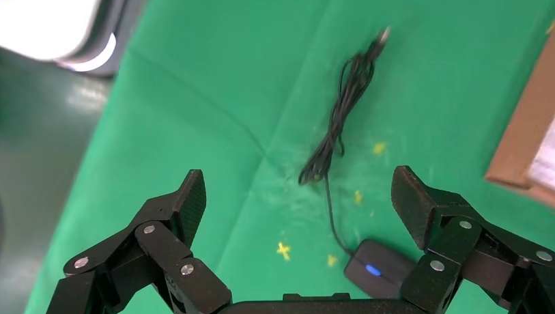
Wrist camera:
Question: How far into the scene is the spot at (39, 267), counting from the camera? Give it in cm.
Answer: Approximately 28.8 centimeters

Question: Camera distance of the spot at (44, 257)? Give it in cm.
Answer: Approximately 28.1 centimeters

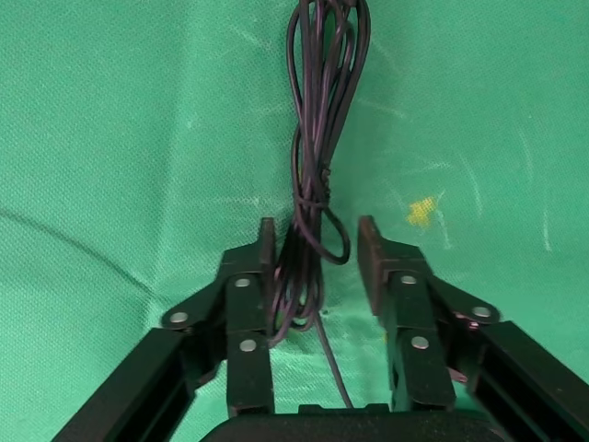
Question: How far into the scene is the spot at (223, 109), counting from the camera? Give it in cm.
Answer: Approximately 15.5 centimeters

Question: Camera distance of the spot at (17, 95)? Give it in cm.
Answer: Approximately 13.9 centimeters

